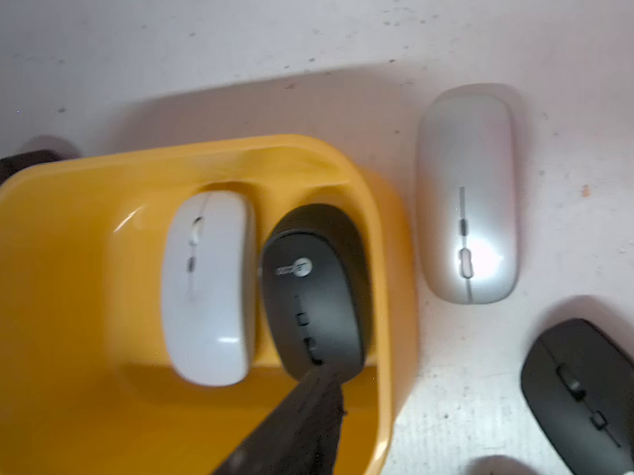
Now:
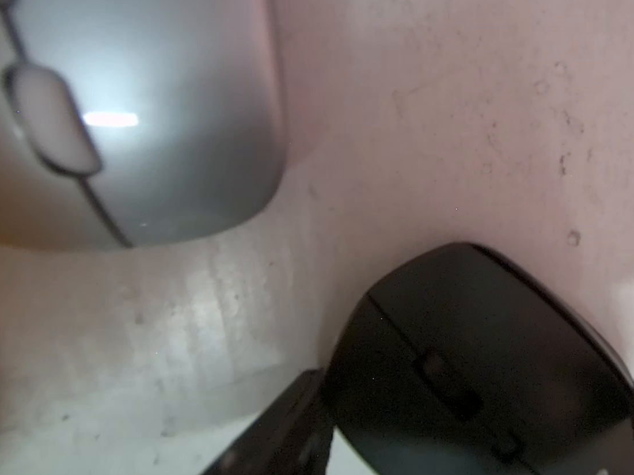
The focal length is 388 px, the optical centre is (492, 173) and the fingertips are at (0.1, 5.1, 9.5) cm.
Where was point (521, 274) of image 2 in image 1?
[602, 333]
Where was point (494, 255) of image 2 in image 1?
[591, 324]
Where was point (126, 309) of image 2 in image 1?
[459, 332]
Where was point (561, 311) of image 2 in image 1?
[618, 349]
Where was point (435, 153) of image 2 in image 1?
[573, 278]
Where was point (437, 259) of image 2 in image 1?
[568, 324]
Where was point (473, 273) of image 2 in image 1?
[582, 331]
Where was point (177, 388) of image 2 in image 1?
[470, 372]
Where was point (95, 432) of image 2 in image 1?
[442, 385]
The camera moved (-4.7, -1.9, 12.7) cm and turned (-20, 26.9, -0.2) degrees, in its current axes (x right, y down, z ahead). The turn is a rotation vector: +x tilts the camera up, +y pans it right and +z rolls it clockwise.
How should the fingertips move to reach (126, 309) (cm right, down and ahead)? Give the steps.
Match in image 1: (459, 332)
Lens distortion: small
With the camera's turn undone = (459, 332) rotated by (20, -26.9, 0.2) degrees = (262, 199)
Shift in x = 262 - 126 = 136 px
Pixels from centre = 262 - 492 = -230 px
Depth = (focal length × move right - pixels from centre × move ahead) / shift = (388 × (-4.7) - (-230) × 12.7) / 136 = (-1823.6 - (-2921)) / 136 = 1097.4 / 136 = 8.1 cm
Right of the camera ≈ -7.7 cm
Down from the camera ≈ 2.6 cm
Offset = (right, down, depth) - fingertips = (-7.7, 2.6, 8.1) - (0.1, 5.1, 9.5) = (-7.8, -2.5, -1.4) cm
Between the fingers? no
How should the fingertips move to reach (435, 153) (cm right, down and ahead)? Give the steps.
Match in image 1: (573, 278)
Lens distortion: small
With the camera's turn undone = (573, 278) rotated by (20, -26.9, 0.2) degrees = (386, 138)
Shift in x = 386 - 435 = -49 px
Pixels from centre = 386 - 492 = -106 px
Depth = (focal length × move right - pixels from centre × move ahead) / shift = (388 × (-4.7) - (-106) × 12.7) / (-49) = (-1823.6 - (-1346.2)) / (-49) = -477.4 / (-49) = 9.7 cm
Right of the camera = (x - centre x) × depth / focal length = (435 - 492) × 9.7 / 388 = -1.4 cm
Down from the camera = (y - centre y) × depth / focal length = (153 - 173) × 9.7 / 388 = -0.5 cm
Offset = (right, down, depth) - fingertips = (-1.4, -0.5, 9.7) - (0.1, 5.1, 9.5) = (-1.5, -5.6, 0.2) cm
Between the fingers? no
